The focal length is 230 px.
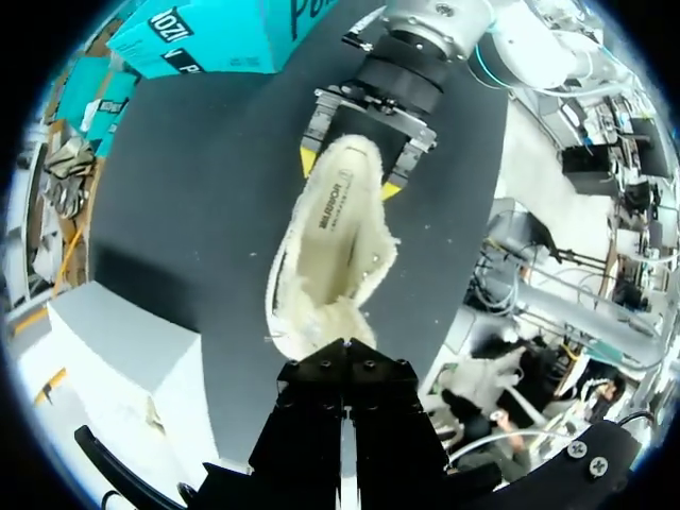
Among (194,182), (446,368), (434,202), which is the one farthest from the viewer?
(446,368)

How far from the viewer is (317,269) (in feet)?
0.849

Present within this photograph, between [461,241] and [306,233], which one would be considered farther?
[461,241]

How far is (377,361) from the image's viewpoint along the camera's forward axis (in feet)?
0.288

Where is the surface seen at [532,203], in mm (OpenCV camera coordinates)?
(1426, -439, 1232)

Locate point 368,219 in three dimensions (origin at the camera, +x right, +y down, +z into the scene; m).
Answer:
(0.022, -0.042, 0.223)

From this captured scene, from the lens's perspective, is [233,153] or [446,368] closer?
[233,153]

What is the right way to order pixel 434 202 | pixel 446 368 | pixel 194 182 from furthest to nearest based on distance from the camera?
pixel 446 368 → pixel 434 202 → pixel 194 182

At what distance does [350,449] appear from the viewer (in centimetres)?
35.6

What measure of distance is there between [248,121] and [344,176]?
0.488 ft

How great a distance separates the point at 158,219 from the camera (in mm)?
224

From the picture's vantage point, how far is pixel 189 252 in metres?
0.242

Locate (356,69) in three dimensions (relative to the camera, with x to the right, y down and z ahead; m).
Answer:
(0.014, -0.271, 0.232)

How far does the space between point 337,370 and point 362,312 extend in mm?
219

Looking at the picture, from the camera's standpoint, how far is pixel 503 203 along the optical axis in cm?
82.5

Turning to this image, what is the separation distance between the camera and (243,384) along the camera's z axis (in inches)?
11.28

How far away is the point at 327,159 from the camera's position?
0.215 m

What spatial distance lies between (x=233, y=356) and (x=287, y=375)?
0.865ft

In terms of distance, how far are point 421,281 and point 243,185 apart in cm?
26.7

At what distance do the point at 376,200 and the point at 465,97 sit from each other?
28.3cm

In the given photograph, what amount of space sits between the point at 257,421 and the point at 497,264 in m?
1.043

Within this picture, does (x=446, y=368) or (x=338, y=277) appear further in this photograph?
(x=446, y=368)

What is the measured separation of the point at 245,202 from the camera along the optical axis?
24.6 centimetres
